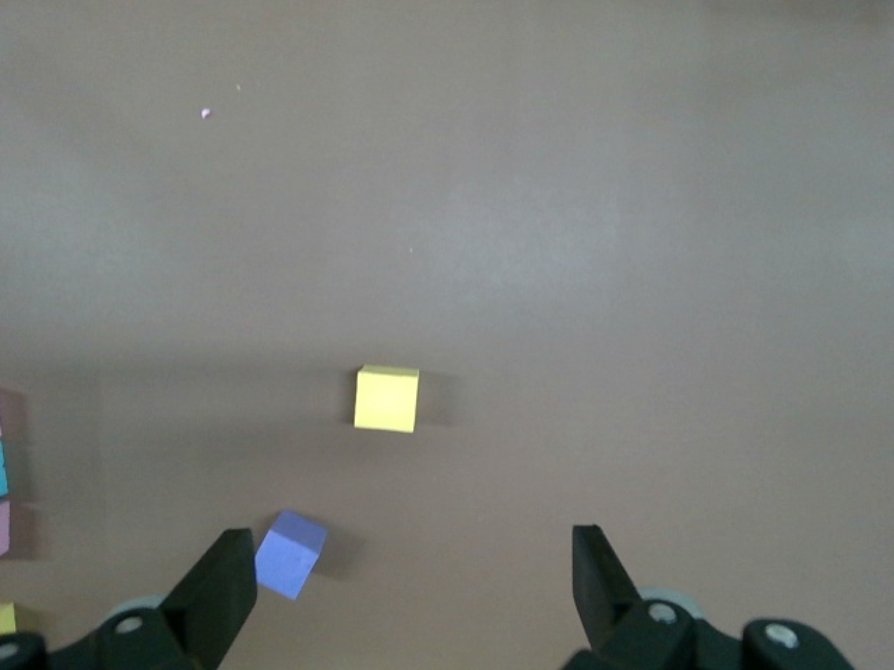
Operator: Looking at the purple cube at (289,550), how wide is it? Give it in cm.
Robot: About 6 cm.
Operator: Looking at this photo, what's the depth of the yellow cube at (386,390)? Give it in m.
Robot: About 0.57 m.
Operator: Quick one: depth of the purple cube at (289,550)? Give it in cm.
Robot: About 58 cm.
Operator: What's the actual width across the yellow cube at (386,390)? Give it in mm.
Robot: About 63 mm.
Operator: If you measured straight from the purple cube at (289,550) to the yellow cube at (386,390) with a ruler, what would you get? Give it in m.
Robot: About 0.20 m.
